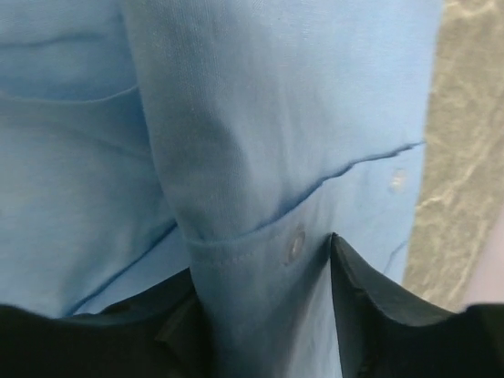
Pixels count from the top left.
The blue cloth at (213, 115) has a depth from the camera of 0.10 m.
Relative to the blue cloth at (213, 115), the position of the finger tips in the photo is lower.
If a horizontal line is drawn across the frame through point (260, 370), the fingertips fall above it.
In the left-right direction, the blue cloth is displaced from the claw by 0.02 m left.
